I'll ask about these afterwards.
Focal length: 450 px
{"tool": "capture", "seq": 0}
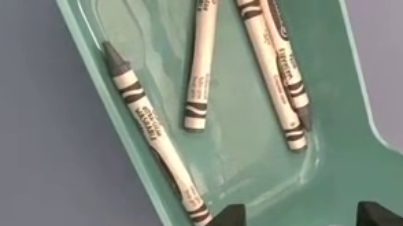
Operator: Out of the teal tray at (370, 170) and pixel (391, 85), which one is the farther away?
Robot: pixel (391, 85)
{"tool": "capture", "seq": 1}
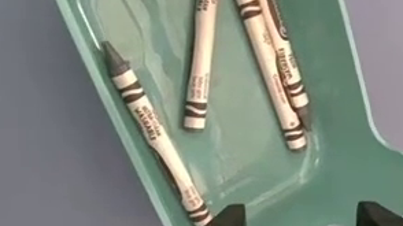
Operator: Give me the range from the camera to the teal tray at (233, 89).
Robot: 20.6 centimetres
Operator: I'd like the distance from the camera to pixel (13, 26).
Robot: 17.2 centimetres
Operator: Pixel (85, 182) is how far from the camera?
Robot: 18.7 centimetres
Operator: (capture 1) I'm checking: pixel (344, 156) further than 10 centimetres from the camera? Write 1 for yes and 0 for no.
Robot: 1
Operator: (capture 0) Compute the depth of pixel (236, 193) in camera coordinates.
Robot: 21.1 centimetres
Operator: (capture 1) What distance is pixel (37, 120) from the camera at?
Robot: 17.9 centimetres
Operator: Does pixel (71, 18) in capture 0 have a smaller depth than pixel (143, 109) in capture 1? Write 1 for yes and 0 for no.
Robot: 1
